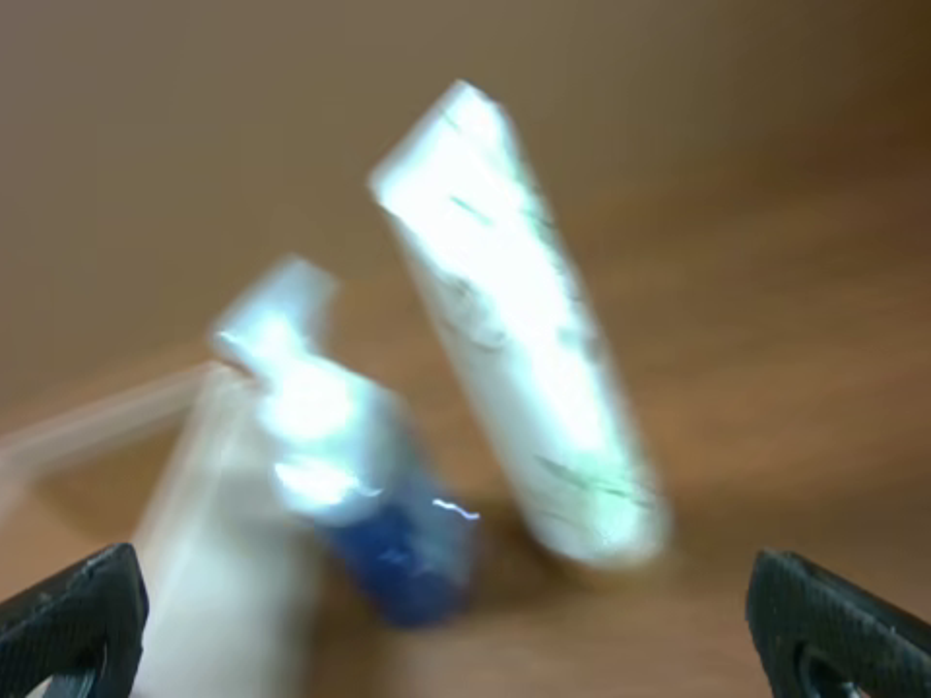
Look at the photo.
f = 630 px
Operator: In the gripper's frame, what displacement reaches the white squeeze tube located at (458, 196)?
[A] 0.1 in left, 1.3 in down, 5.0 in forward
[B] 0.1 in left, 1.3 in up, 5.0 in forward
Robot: B
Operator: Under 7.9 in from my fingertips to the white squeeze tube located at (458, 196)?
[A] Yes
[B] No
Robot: A
